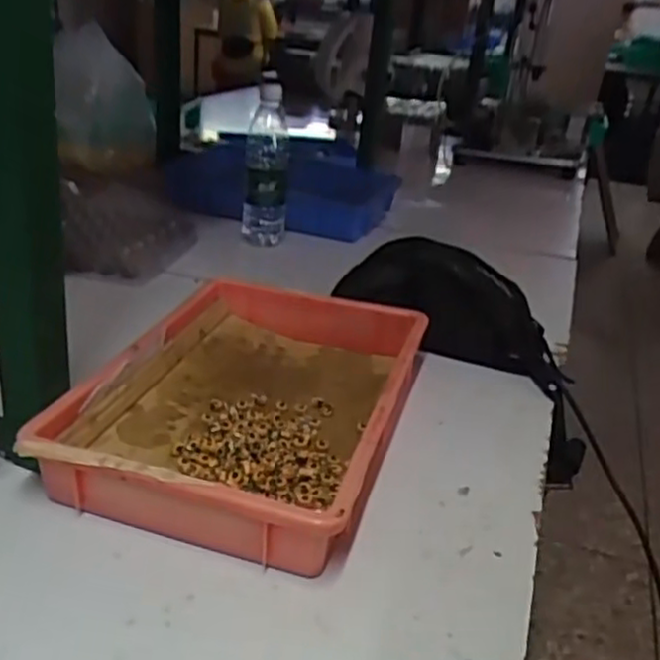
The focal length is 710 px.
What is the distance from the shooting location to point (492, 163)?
1.85 m

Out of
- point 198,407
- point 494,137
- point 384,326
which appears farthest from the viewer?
point 494,137

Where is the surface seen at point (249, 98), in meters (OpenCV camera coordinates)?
(-0.279, -0.779, 2.466)

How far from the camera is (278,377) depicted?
28.59 inches

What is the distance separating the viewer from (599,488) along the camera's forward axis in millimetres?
1866

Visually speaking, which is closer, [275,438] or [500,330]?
[275,438]

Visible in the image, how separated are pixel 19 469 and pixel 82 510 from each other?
8.0 cm

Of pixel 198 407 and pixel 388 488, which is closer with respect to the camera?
pixel 388 488

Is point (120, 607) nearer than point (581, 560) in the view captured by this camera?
Yes

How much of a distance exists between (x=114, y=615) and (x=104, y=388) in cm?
21.0

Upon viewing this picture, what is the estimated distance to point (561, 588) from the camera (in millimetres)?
1527

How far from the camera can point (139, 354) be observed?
24.95 inches

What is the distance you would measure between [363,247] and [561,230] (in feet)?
1.46

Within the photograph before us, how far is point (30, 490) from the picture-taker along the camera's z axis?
53.2cm

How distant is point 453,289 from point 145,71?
977mm

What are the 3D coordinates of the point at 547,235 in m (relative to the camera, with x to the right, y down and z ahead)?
(0.409, -0.175, 1.406)

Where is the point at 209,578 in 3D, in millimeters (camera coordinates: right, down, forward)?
(-82, 169, 462)

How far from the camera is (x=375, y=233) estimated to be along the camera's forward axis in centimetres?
124.5

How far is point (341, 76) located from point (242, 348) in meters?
1.77

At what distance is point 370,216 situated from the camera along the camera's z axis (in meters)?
1.25

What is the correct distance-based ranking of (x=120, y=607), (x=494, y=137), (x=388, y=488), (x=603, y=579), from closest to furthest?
(x=120, y=607) < (x=388, y=488) < (x=603, y=579) < (x=494, y=137)

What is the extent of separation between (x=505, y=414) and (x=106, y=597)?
431mm

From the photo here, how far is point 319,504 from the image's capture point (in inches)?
20.71
